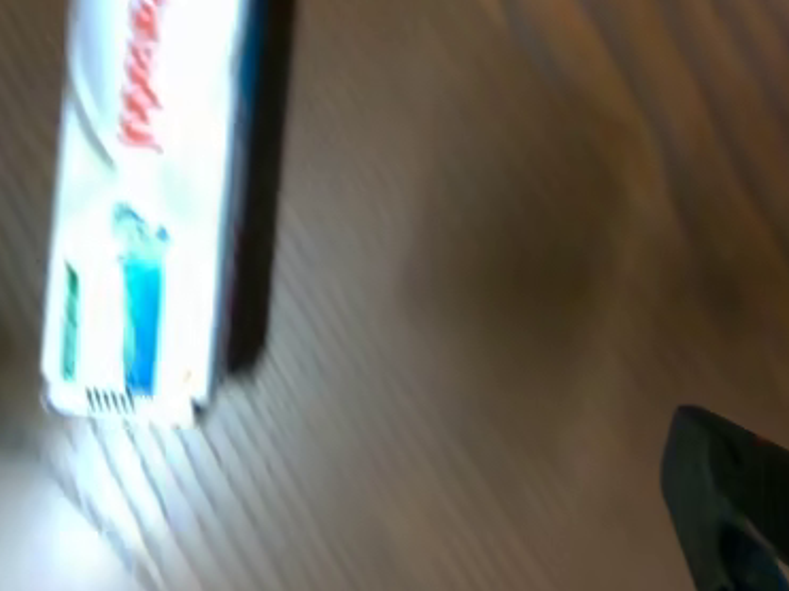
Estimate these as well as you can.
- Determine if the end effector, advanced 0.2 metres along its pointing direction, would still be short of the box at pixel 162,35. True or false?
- false
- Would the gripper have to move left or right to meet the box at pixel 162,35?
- left
